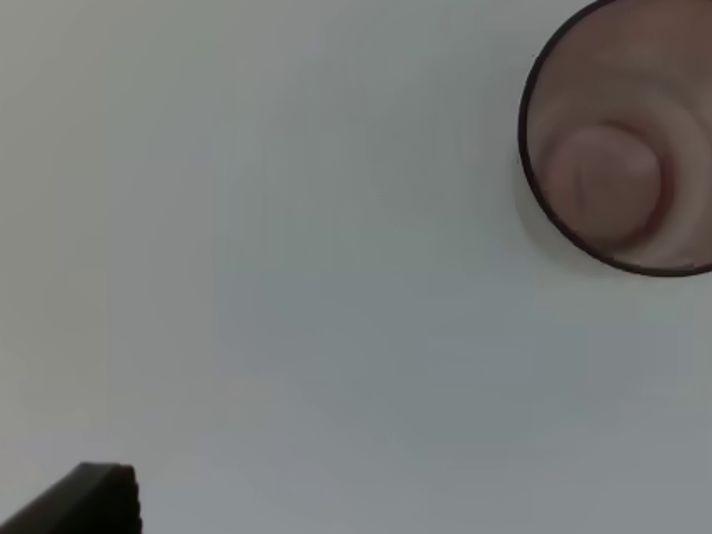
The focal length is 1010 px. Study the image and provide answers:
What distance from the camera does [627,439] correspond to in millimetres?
331

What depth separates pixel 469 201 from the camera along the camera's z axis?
0.338 meters

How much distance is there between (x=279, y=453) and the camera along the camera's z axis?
33.9 centimetres

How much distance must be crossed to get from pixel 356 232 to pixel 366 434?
0.067 m

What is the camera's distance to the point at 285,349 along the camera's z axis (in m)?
0.341

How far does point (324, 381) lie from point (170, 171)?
8.7 centimetres

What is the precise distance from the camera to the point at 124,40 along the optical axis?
35.0 cm

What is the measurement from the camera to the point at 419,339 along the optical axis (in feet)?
1.107

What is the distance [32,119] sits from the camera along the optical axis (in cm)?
35.1

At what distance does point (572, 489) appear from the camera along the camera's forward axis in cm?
33.1

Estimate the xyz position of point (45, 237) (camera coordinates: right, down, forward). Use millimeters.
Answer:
(-103, -10, 349)

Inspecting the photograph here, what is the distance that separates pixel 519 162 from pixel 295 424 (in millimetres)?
115

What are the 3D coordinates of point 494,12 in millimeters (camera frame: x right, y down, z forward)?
(47, -87, 341)

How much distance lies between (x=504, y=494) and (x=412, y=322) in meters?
0.064

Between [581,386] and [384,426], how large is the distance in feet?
0.218

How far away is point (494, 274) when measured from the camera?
336 millimetres

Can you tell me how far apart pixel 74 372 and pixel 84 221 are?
50mm

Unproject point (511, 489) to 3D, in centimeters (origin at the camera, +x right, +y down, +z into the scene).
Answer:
(5.1, 7.3, 33.3)
